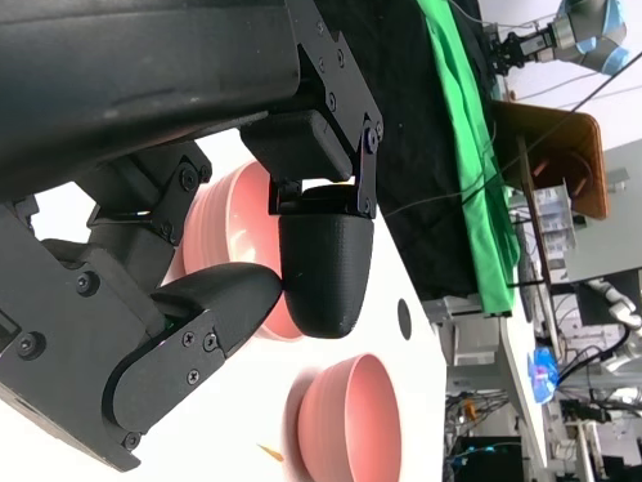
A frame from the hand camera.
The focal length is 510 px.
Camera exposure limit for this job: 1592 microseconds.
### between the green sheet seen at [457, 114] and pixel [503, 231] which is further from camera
Pixel [503, 231].

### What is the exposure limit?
1592 microseconds

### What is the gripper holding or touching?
The gripper's fingertips are by a pink bowl, but it isn't clear whether they are touching it.

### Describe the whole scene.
A black robot gripper reaches over a white table with pink dishware on it. Black and green cloth lies beyond the table edge, and the cluttered room behind holds a brown bin, cables and other equipment. The view is turned sideways.

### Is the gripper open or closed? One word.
Closed

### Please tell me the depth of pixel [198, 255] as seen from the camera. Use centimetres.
32.4 cm.

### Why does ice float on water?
Ice floats because it is less dense than liquid water.

